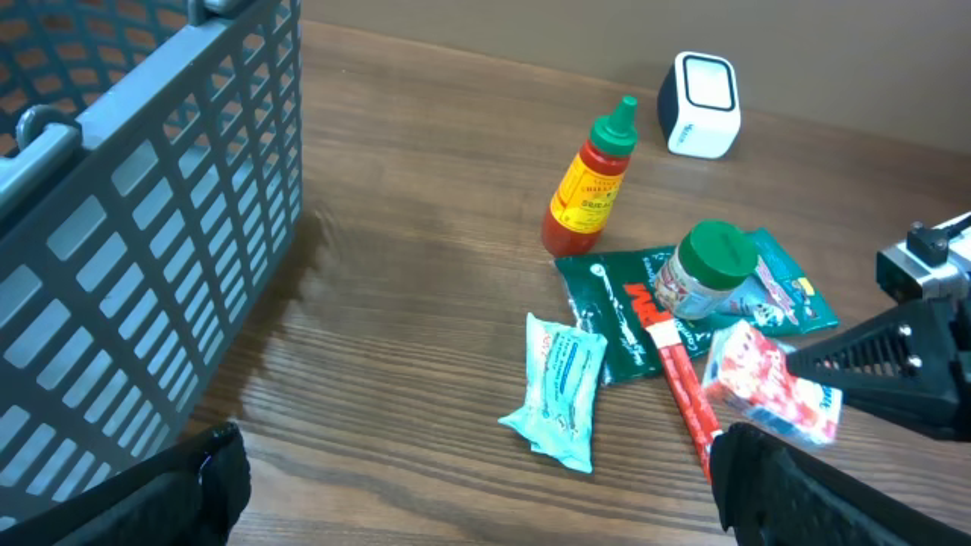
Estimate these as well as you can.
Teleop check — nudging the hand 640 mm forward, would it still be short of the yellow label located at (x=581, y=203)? Nope.
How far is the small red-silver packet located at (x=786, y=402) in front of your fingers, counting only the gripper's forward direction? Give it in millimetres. 157
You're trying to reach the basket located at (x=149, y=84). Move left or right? left
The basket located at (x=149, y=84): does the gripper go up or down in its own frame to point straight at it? up
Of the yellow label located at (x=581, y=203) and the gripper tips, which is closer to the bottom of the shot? The gripper tips.
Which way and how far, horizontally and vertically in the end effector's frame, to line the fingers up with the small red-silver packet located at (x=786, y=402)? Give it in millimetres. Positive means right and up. [178, -124]
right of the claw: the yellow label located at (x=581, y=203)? Yep.
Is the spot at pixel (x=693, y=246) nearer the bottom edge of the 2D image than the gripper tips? Nope.
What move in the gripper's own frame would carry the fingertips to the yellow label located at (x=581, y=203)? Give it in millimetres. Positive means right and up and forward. [89, -74, 380]
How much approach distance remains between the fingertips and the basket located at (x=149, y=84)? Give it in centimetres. 13.1
